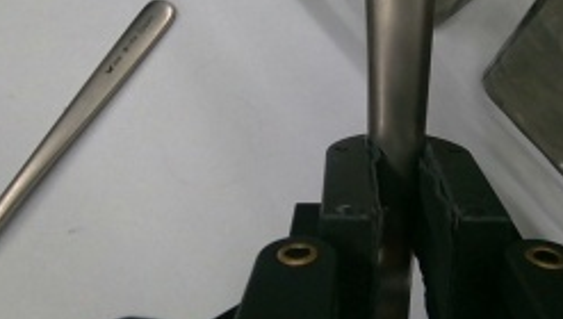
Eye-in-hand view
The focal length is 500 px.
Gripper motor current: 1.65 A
> How far would I have to move to get from the spot at pixel [14, 199] to pixel [147, 96] in a straight line? Use a full sentence.
The distance separating the spot at pixel [14, 199] and pixel [147, 96] is roughly 60 millimeters.
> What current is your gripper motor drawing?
The gripper motor is drawing 1.65 A.
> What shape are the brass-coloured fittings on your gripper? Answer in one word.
Round
> Please tell me the depth of pixel [204, 67] as seen from the camera. Use a full sentence.
Pixel [204, 67] is at a depth of 201 millimeters.
> Quick one: depth of the spot at pixel [14, 199]? Use a full sentence.
The camera sees the spot at pixel [14, 199] at a depth of 196 millimeters.
> i need the depth for pixel [302, 263]
Use a full sentence.
The distance between the lens and pixel [302, 263] is 66 millimeters.
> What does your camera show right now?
A dark gripper is holding a metal handle over a white surface, with another metal utensil handle lying to the left and a grey metallic object partly visible at the right.
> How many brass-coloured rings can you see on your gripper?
There are two brass-coloured rings.
